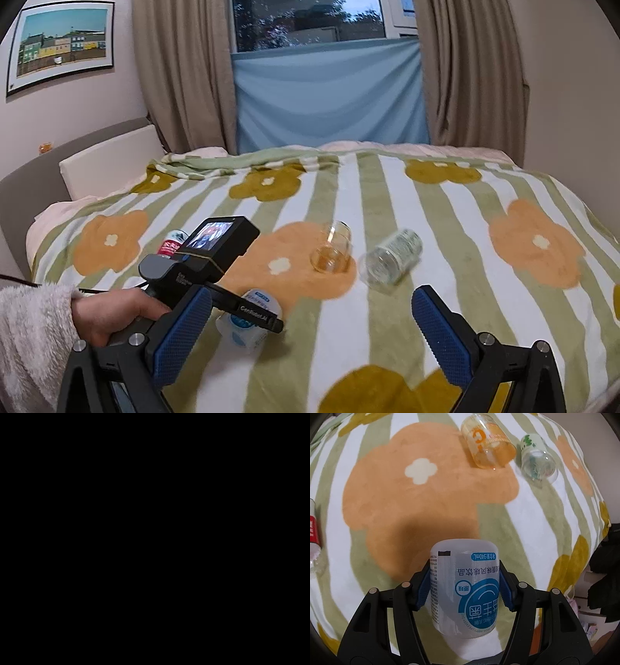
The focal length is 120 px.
Depth comparison between the orange cup seen at (488,448) and the blue-labelled cup seen at (465,587): which is farther?
(A) the orange cup
(B) the blue-labelled cup
(A) the orange cup

Using depth, how far is the orange cup seen at (488,448) from the striped floral blanket seen at (426,506)?
(A) 7.3 inches
(B) 3.9 inches
(B) 3.9 inches

How far back from the lens is the surface at (489,469)?
(A) 3.3 inches
(B) 10.4 inches
(C) 5.8 inches
(C) 5.8 inches

